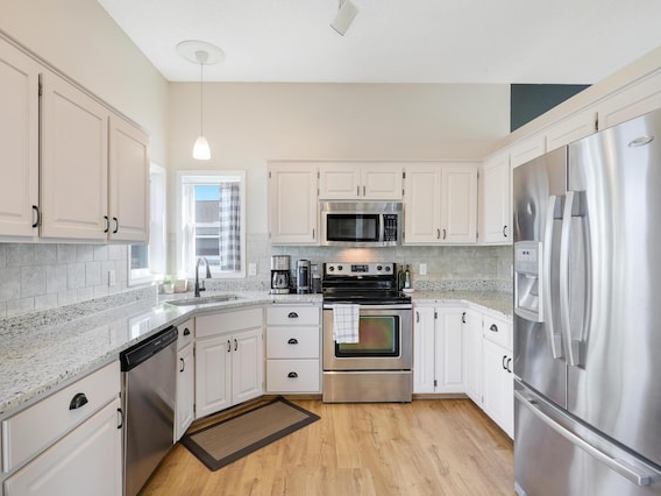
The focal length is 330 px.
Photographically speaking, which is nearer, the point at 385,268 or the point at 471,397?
the point at 471,397

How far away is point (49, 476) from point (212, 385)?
1.46 meters

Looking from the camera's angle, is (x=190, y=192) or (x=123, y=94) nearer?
(x=123, y=94)

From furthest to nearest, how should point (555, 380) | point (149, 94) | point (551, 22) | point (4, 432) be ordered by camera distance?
point (149, 94)
point (551, 22)
point (555, 380)
point (4, 432)

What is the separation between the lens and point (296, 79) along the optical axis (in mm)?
3378

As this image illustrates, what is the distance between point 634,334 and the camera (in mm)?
1181

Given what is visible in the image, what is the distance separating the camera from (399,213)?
3218 millimetres

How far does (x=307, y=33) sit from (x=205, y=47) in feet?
2.89

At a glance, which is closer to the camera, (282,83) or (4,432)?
(4,432)

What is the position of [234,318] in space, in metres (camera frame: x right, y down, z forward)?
(-0.78, 0.57, 2.65)

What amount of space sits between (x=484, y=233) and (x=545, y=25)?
1680 millimetres

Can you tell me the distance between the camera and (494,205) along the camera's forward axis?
3078 millimetres

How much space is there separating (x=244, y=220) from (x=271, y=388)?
1652 mm

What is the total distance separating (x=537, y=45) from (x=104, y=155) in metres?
3.36

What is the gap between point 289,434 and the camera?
243cm

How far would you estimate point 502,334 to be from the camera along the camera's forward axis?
2.43m

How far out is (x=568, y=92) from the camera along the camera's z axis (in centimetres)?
349

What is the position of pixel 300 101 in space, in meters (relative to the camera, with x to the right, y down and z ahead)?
(-0.32, -1.53, 3.46)

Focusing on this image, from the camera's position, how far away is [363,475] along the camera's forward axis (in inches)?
80.2

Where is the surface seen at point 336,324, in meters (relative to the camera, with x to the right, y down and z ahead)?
(0.05, 0.66, 2.86)

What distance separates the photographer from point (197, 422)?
2.54 metres

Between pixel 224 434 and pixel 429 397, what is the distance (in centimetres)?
180

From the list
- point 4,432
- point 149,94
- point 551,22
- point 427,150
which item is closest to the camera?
point 4,432
